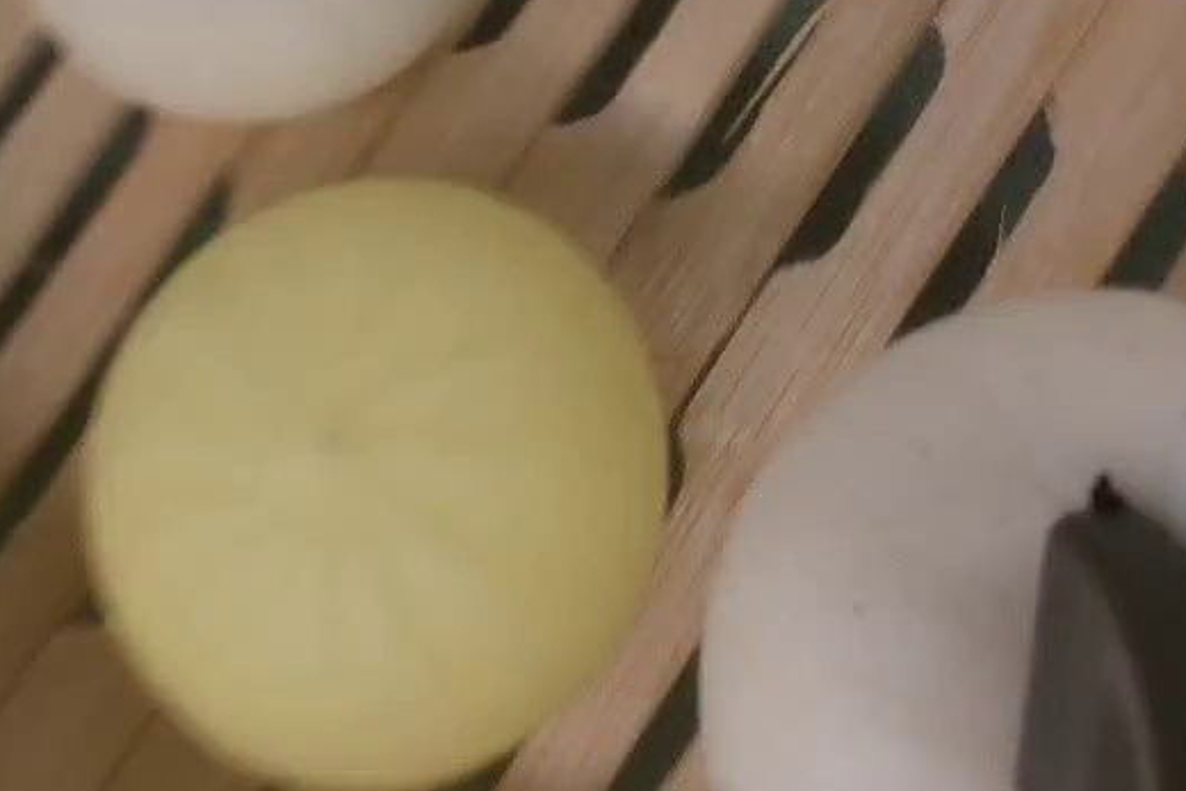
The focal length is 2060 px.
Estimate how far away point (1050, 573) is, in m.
0.108
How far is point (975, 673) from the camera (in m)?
0.117
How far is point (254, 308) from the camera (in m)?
0.218
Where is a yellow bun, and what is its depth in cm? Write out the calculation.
Location: (377, 488)
Opposite edges: (149, 691), (601, 276)
Span in pixels = √((601 - 149)² + (691 - 276)²) = 614 px
Real span ≈ 6.4 cm
Distance from the camera = focal length · real span / span in pixels = 2060 · 6.4 / 614 = 21.5 cm
